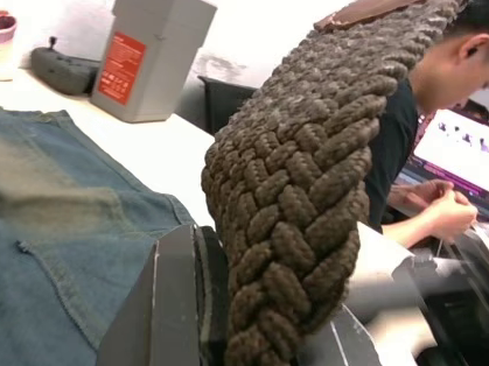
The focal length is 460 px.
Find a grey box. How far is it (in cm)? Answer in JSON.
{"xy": [154, 40], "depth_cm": 58.4}
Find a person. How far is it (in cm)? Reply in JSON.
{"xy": [445, 71], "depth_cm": 92.1}
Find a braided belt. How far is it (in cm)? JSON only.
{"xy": [292, 209], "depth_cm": 6.1}
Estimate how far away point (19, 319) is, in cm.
22.5
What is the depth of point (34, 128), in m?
0.46
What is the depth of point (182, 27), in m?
0.60
